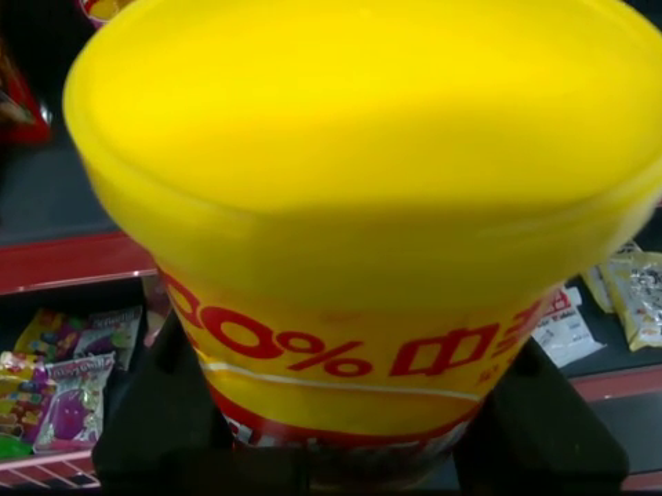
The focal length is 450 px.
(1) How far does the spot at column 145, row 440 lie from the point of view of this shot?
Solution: 0.067 m
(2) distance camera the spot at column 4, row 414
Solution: 0.651 m
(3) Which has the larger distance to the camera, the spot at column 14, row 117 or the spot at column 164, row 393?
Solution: the spot at column 14, row 117
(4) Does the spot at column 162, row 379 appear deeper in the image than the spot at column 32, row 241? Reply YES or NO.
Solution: NO
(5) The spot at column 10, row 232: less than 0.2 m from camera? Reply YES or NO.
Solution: NO
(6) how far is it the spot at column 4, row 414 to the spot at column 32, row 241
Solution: 0.484 m
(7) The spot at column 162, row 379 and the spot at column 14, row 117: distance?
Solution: 0.512 m
